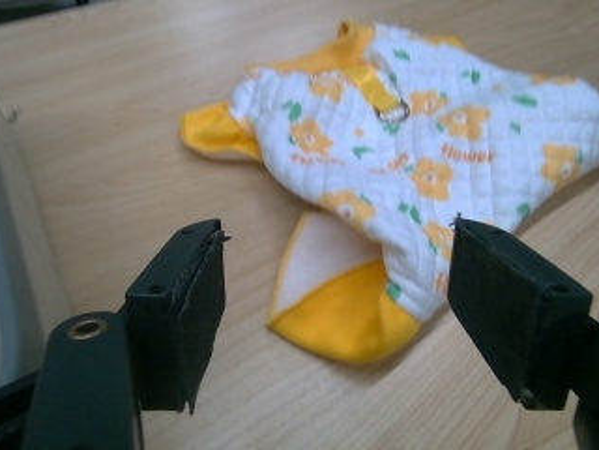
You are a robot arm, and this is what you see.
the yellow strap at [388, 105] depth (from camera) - 0.267 metres
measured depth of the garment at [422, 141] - 0.241 metres
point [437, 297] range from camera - 0.178 metres
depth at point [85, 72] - 0.317 metres
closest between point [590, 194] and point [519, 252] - point [519, 252]
